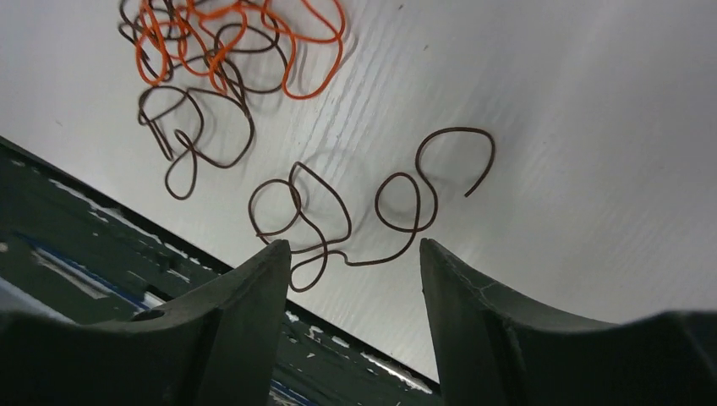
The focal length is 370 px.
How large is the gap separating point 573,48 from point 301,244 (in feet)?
0.529

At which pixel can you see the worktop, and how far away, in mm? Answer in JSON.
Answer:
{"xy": [575, 127], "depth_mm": 154}

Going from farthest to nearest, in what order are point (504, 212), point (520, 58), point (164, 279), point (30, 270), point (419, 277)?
point (30, 270), point (164, 279), point (419, 277), point (504, 212), point (520, 58)

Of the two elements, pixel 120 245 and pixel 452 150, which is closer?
pixel 452 150

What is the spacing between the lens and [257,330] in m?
0.101

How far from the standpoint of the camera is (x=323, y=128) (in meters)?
0.187

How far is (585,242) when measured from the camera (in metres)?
0.167

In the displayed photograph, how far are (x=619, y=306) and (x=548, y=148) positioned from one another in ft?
0.275

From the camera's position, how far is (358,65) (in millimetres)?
172

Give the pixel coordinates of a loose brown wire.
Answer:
(378, 203)

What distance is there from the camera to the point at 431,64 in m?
0.163

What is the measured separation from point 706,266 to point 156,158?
28.7cm

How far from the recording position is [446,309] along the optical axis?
0.105 m

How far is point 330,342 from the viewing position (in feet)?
0.749

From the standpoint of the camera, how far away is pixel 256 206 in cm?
21.3

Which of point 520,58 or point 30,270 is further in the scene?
point 30,270

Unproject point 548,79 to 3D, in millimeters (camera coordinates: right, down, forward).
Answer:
(80, -52, 152)

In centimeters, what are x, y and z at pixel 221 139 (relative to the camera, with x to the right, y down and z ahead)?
(-7.6, -3.6, 20.6)

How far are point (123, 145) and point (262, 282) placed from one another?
18.2cm
